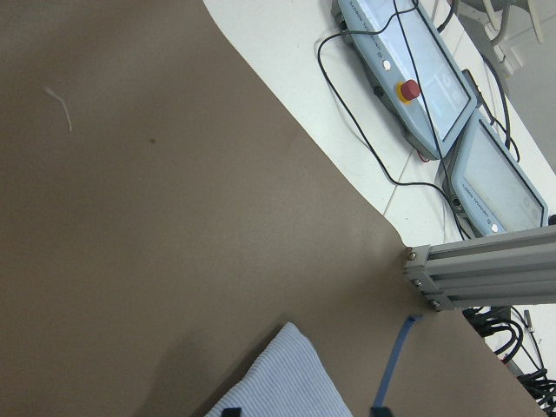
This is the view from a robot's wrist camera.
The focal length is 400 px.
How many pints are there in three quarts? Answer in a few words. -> Six pints
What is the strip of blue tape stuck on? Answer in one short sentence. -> The blue tape is on the brown surface.
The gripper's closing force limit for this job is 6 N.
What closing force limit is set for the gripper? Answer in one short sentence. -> The gripper's closing force limit is 6 N.
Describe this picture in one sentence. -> A brown work surface has a pale ribbed cloth and a strip of blue tape on it, with a metal beam, cables and two control panels with screens along the right side.
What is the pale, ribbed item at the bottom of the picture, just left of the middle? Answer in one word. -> Cloth
How far is the surface at (6,305) to the surface at (111,259) (inches)? Leave out the unit. -> 2.2
How far is the surface at (208,55) from me, looking through this camera (inches)? Leave out the unit. -> 12.4
Depth ordering question: the aluminium post at (483,269) in front of the surface at (437,57) relative to the camera? -> yes
